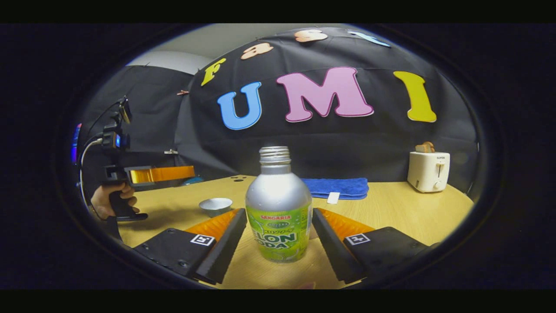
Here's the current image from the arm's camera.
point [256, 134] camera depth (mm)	786
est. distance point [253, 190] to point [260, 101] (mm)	712
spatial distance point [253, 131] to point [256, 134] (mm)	29
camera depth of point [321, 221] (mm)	121
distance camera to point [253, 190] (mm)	142
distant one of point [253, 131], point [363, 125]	point [253, 131]
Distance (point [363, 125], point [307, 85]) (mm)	352
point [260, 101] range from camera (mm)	717
